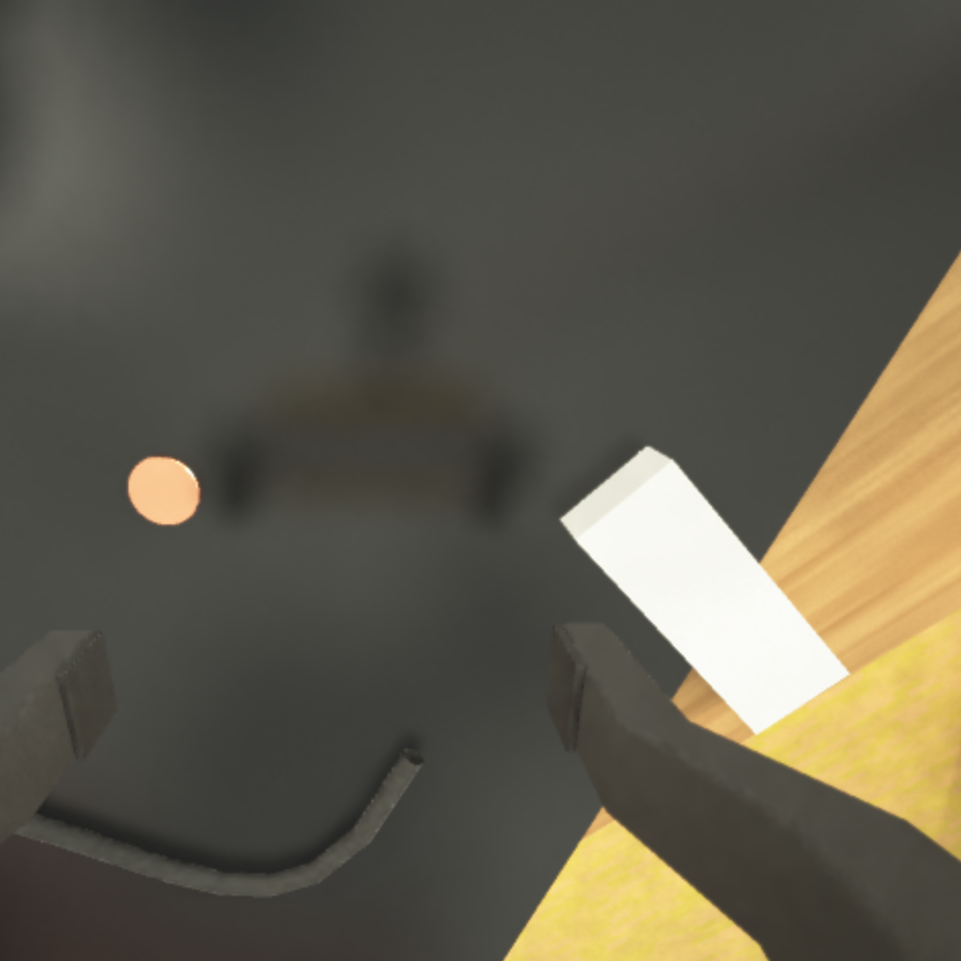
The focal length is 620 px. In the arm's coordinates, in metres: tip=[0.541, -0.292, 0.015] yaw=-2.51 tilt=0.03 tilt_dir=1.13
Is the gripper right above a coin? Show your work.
Coin: pixel (164, 490)
Going straight down, the gripper lands at: (351, 557)
Offset right in the image ≈ -0.048 m
Offset up in the image ≈ 0.020 m
Image right, in the arm's axes = (cos(yaw), sin(yaw)) = (cos(-2.51), sin(-2.51)) = (-0.807, -0.590)
Image up, in the arm's axes = (-sin(yaw), cos(yaw)) = (0.590, -0.807)
Move = offset right × image right + offset up × image up = -0.048 × (-0.807, -0.590) + 0.020 × (0.590, -0.807) = (0.051, 0.012) m
Target = tip + move = (0.541, -0.292) + (0.051, 0.012) = (0.592, -0.280) m
Distance to move = √(0.051² + 0.012²) = 0.052 m
Lined up (within 0.02 m)? 0.052 ≥ 0.02, so no
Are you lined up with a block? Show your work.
Block: pixel (702, 590)
Going straight down, the gripper lands at: (351, 557)
Offset right in the image ≈ 0.090 m
Offset up in the image ≈ -0.003 m
Image right, in the arm's axes = (cos(yaw), sin(yaw)) = (cos(-2.51), sin(-2.51)) = (-0.807, -0.590)
Image up, in the arm's axes = (-sin(yaw), cos(yaw)) = (0.590, -0.807)
Move = offset right × image right + offset up × image up = 0.090 × (-0.807, -0.590) + (-0.003) × (0.590, -0.807) = (-0.074, -0.051) m
Target = tip + move = (0.541, -0.292) + (-0.074, -0.051) = (0.467, -0.343) m
Distance to move = √((-0.074)² + (-0.051)²) = 0.090 m
Lined up (within 0.02 m)? 0.090 ≥ 0.02, so no
